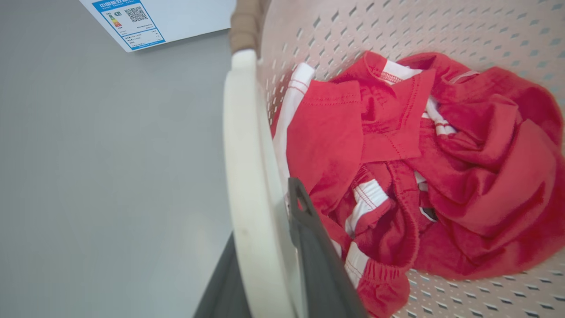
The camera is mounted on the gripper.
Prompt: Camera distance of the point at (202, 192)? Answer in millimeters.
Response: Looks like 213mm.

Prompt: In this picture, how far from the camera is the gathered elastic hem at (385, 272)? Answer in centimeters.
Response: Estimated at 15.3cm.

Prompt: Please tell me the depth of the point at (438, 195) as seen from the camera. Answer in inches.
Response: 7.3in or so.

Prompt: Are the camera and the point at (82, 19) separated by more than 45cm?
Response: No

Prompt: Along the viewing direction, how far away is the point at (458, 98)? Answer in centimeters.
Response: 19.6cm or so.

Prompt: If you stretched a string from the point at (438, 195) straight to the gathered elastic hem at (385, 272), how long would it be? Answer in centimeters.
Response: Around 8.6cm.

